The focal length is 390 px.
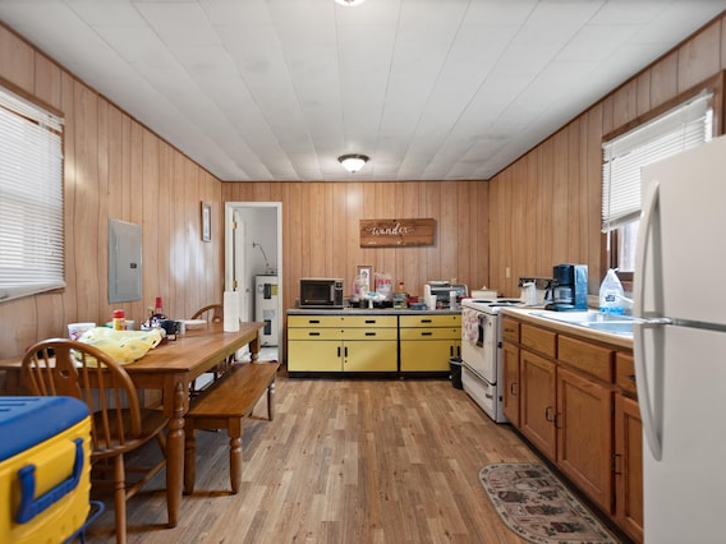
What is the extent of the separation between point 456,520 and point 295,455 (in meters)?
1.10

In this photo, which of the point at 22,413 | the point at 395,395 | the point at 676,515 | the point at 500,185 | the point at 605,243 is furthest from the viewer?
the point at 500,185

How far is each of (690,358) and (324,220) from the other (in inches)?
164

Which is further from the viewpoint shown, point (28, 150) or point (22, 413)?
point (28, 150)

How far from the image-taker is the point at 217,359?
6.88 feet

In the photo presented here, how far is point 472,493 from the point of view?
2096mm

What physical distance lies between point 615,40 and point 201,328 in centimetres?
303

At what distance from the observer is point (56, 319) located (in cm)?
215

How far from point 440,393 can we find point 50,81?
3751 millimetres

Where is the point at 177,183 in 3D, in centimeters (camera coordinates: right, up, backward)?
(-176, 84, -368)

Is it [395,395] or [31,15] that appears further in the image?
[395,395]

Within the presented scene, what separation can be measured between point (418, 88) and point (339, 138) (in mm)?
1041

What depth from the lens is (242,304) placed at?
499cm

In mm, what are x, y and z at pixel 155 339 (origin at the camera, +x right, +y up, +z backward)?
(-1067, -344, -1993)

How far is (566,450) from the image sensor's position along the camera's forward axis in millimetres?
2106

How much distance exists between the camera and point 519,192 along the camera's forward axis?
13.4 ft

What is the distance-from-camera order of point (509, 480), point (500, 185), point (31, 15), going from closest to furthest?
point (31, 15)
point (509, 480)
point (500, 185)

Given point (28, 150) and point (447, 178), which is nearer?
point (28, 150)

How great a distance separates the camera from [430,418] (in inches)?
125

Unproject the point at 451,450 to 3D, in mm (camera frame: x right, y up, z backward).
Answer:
(585, -1178, -2614)

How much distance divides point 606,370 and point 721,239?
3.05 ft

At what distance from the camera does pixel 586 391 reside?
6.25 ft

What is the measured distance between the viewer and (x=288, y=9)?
1.74 meters
